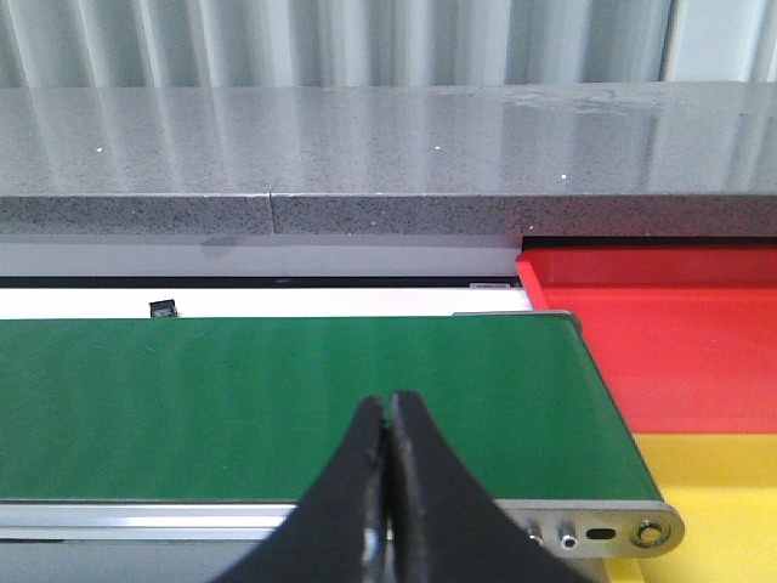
The sideways and vertical offset from the gripper's axis to the yellow tray at pixel x=719, y=479 is 180 mm right and 149 mm down.
The remaining forward travel before the fingers are even with the red plastic tray at pixel x=678, y=321 is 351 mm.
Measured left/right from the fingertips, the red plastic tray at pixel x=678, y=321 sits 234 mm right.
